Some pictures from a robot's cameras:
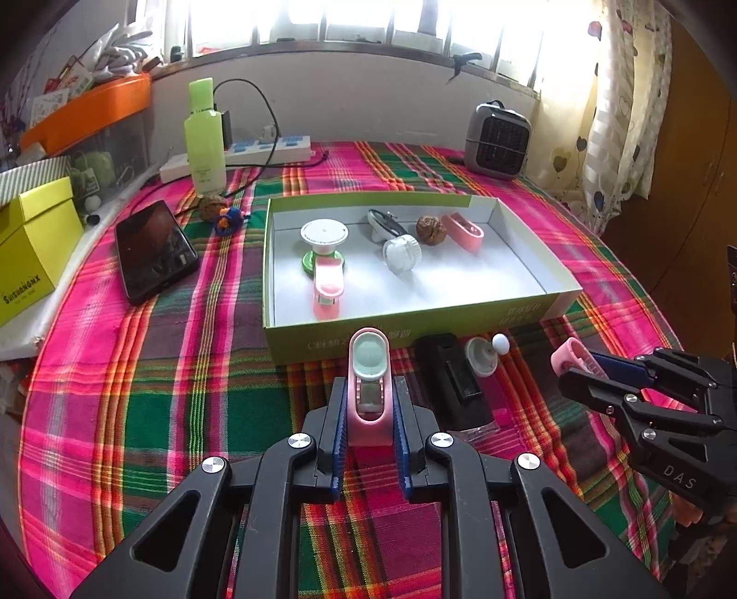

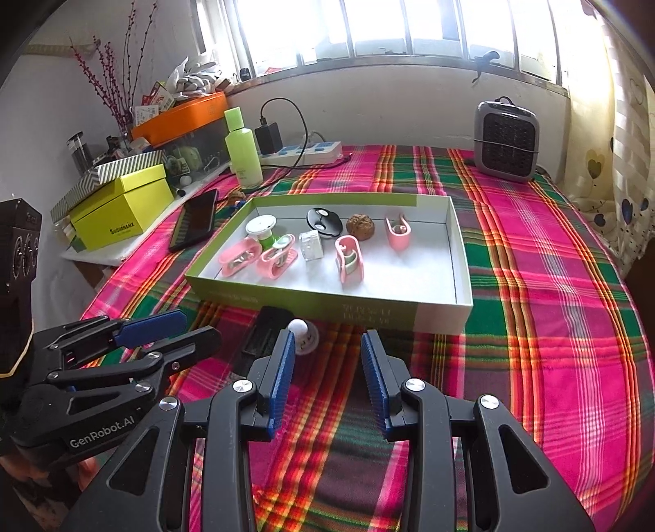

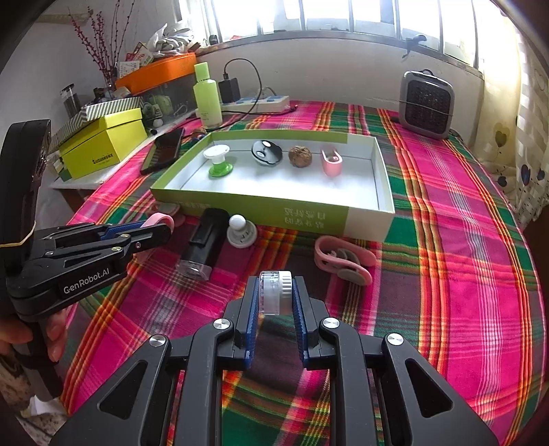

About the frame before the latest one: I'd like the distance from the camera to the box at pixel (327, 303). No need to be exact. It's 17 cm away.
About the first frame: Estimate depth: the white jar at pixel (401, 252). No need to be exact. Looks like 21 cm.
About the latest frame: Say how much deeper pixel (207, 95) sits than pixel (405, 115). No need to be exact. Pixel (207, 95) is farther by 5 cm.
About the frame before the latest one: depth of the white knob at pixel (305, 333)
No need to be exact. 16 cm.
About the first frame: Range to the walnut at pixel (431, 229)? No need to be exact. 24 cm, roughly.
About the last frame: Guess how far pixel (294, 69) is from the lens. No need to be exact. Estimated at 50 cm.
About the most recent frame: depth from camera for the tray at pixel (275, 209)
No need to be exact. Roughly 17 cm.
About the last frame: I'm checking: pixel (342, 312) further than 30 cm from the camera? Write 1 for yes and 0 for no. 0
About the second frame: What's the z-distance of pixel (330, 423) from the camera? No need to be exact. Depth: 14 cm.
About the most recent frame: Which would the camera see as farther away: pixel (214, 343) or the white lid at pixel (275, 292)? The white lid at pixel (275, 292) is farther.
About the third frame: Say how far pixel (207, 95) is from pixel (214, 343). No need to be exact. Estimated: 45 cm.
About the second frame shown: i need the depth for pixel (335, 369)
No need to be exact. Estimated at 17 cm.
